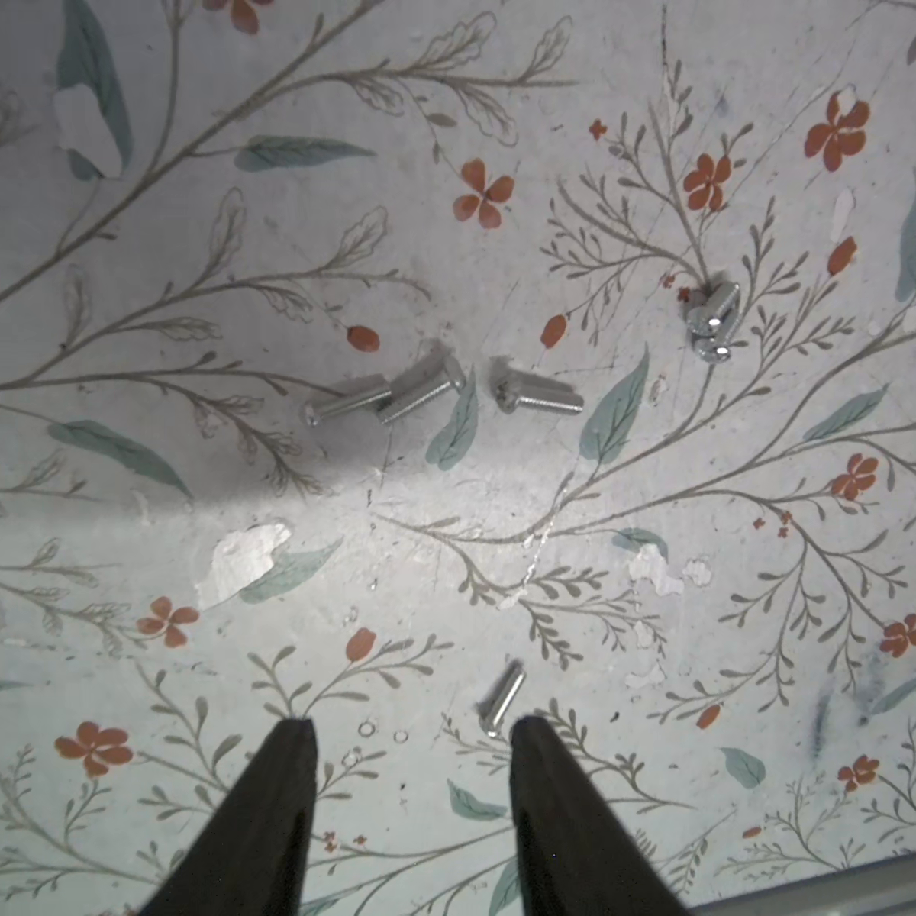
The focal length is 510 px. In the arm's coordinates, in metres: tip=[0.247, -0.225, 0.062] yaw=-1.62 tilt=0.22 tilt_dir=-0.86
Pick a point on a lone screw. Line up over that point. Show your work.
Lone screw: pixel (501, 702)
Spot straight below the gripper: (392, 577)
Error right in the picture ≈ 0.033 m
Error up in the picture ≈ -0.044 m
Picture right, in the arm's axes = (cos(yaw), sin(yaw)) = (cos(-1.62), sin(-1.62)) = (-0.049, -0.999)
Picture up, in the arm's axes = (-sin(yaw), cos(yaw)) = (0.999, -0.049)
Move = error right * picture right + error up * picture up = 0.033 * (-0.049, -0.999) + (-0.044) * (0.999, -0.049) = (-0.046, -0.031) m
New position = tip + move = (0.247, -0.225) + (-0.046, -0.031) = (0.201, -0.256) m
Distance to move = sqrt((-0.046)^2 + (-0.031)^2) = 0.055 m
Lined up to begin with (within 0.02 m)? 0.055 >= 0.02, so no
